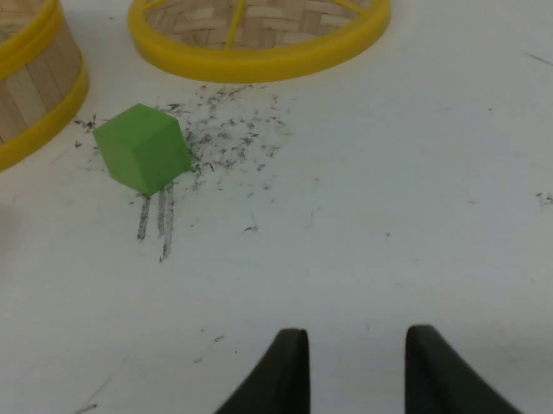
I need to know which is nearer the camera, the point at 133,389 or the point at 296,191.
The point at 133,389
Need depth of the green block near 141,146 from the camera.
315 millimeters
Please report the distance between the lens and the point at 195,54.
419 millimeters
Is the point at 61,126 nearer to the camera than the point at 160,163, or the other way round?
The point at 160,163
